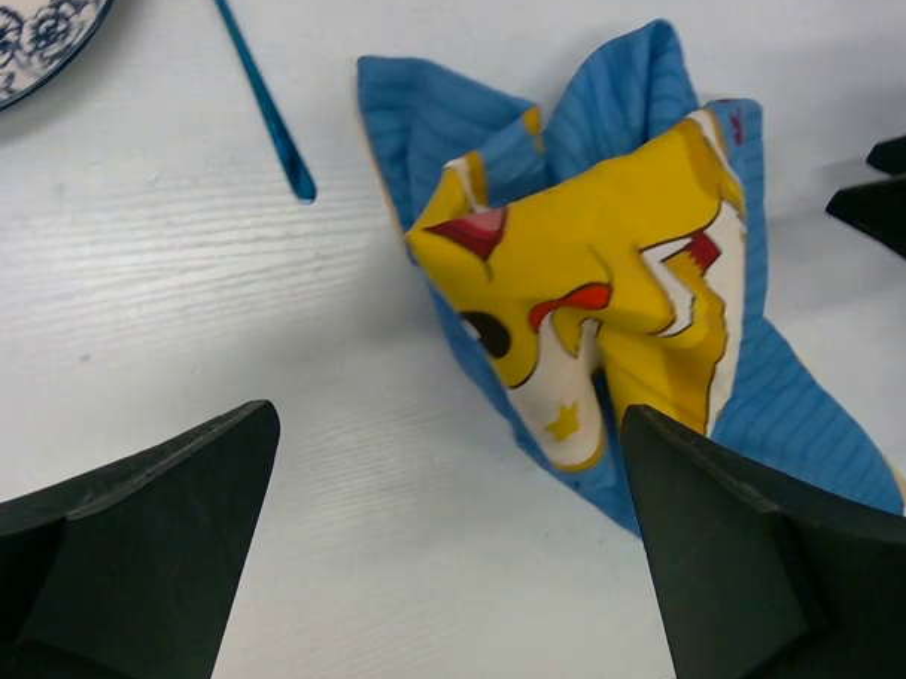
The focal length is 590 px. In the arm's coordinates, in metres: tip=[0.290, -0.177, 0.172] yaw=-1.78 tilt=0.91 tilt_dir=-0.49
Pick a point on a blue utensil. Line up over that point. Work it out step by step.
Blue utensil: pixel (300, 177)
Going straight down, the gripper lands at: (360, 373)
Error right in the picture: about -0.029 m
Error up in the picture: about 0.094 m
Picture right, in the arm's axes = (cos(yaw), sin(yaw)) = (cos(-1.78), sin(-1.78)) = (-0.208, -0.978)
Picture up, in the arm's axes = (-sin(yaw), cos(yaw)) = (0.978, -0.208)
Move = error right * picture right + error up * picture up = -0.029 * (-0.208, -0.978) + 0.094 * (0.978, -0.208) = (0.098, 0.009) m
New position = tip + move = (0.290, -0.177) + (0.098, 0.009) = (0.388, -0.168) m
Length of the move = sqrt(0.098^2 + 0.009^2) = 0.098 m
Lined up before the move (within 0.02 m)? 0.098 >= 0.02, so no
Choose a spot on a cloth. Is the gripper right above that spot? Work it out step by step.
Cloth: pixel (587, 247)
Going straight down, the gripper lands at: (360, 373)
Error right in the picture: about 0.067 m
Error up in the picture: about 0.052 m
Picture right, in the arm's axes = (cos(yaw), sin(yaw)) = (cos(-1.78), sin(-1.78)) = (-0.208, -0.978)
Picture up, in the arm's axes = (-sin(yaw), cos(yaw)) = (0.978, -0.208)
Move = error right * picture right + error up * picture up = 0.067 * (-0.208, -0.978) + 0.052 * (0.978, -0.208) = (0.037, -0.076) m
New position = tip + move = (0.290, -0.177) + (0.037, -0.076) = (0.327, -0.253) m
Length of the move = sqrt(0.037^2 + (-0.076)^2) = 0.085 m
Lined up (within 0.02 m)? 0.085 >= 0.02, so no
